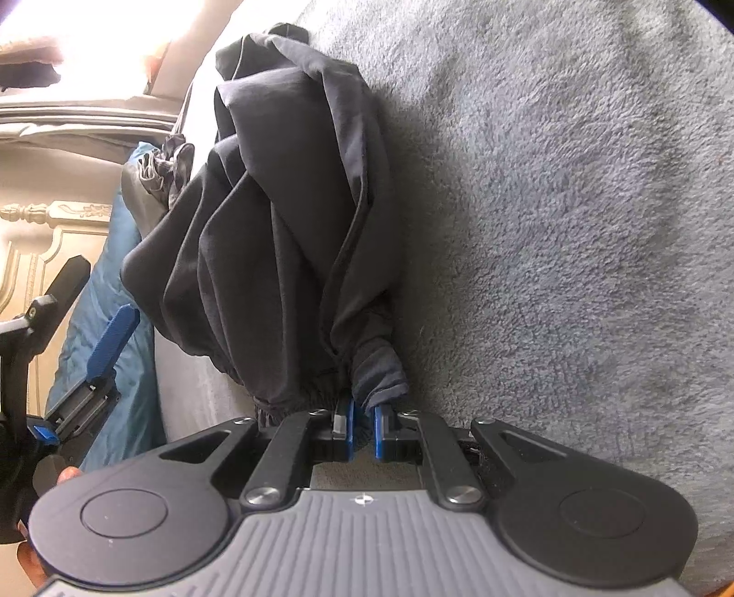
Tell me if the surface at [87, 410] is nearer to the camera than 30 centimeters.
yes
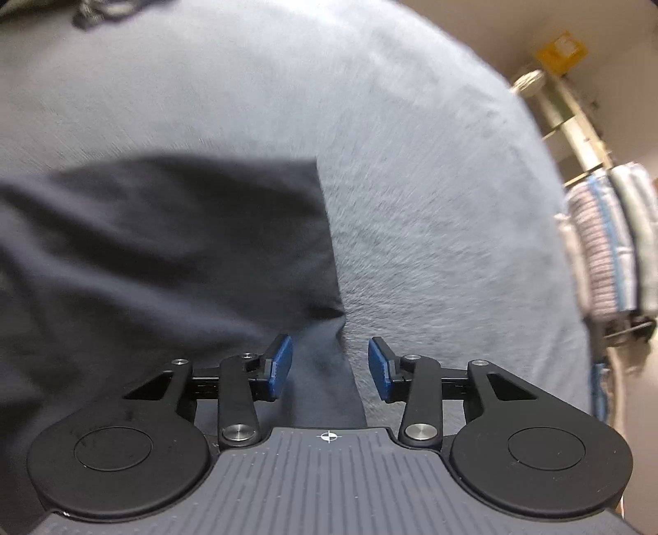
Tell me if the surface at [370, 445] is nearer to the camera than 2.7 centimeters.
no
